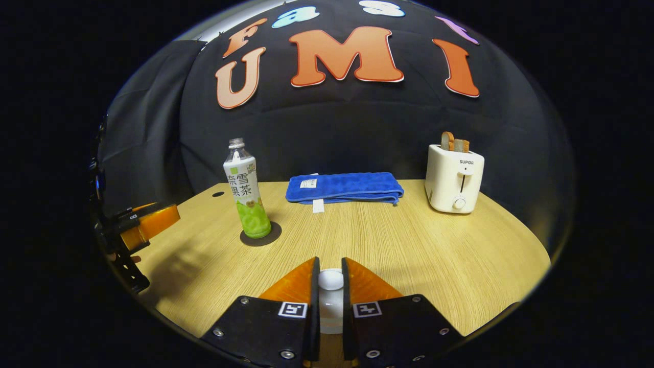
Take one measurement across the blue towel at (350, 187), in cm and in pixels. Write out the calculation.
Actual size ≈ 39.7 cm
Edge pixels: (288, 187), (402, 188)
Size in pixels = √((402 − 288)² + (188 − 187)²) = 114 px
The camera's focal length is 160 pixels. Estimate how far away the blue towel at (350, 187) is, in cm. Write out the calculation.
Distance from the camera = focal length × actual size / size in pixels = 160 × 39.7 / 114 = 55.7 cm
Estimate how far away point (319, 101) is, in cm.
51.6
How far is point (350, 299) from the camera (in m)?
0.079
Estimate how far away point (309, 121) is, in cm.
56.2
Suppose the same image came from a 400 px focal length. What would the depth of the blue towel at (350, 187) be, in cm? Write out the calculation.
Distance from the camera = focal length × actual size / size in pixels = 400 × 39.7 / 114 = 139.3 cm
